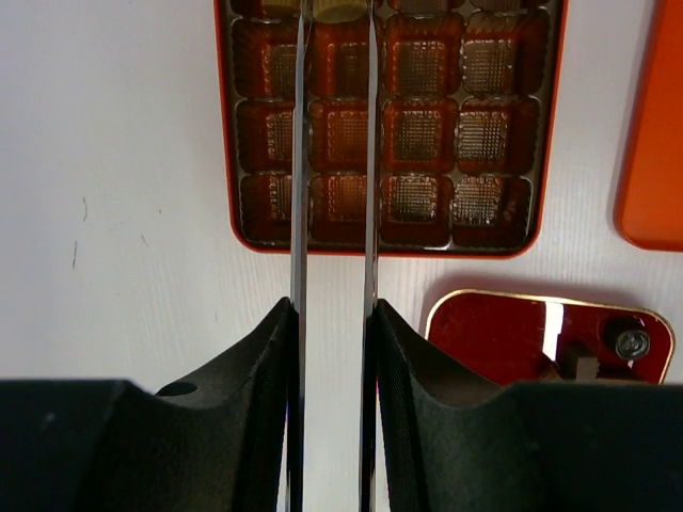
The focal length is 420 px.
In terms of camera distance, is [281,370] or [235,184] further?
[235,184]

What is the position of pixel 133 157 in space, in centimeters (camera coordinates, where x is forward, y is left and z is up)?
(31.1, 15.6, 7.6)

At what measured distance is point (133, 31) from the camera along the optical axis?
0.939ft

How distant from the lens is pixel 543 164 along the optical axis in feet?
0.736

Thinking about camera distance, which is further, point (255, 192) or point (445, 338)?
point (445, 338)

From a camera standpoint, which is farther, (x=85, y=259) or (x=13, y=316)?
(x=13, y=316)

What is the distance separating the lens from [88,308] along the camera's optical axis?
1.161 ft

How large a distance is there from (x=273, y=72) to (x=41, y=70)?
0.608ft

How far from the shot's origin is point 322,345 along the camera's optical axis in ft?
1.098

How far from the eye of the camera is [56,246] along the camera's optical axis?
0.341 meters

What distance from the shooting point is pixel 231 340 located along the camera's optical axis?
0.344m

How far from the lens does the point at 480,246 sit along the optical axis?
246 millimetres

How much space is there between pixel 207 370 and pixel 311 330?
249 mm

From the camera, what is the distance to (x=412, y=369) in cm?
8.5

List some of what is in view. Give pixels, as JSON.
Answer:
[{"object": "orange box", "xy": [480, 133]}]

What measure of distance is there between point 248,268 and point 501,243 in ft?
0.605

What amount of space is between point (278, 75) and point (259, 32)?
26 millimetres

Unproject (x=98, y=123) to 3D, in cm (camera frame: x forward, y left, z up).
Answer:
(30.7, 18.1, 10.0)
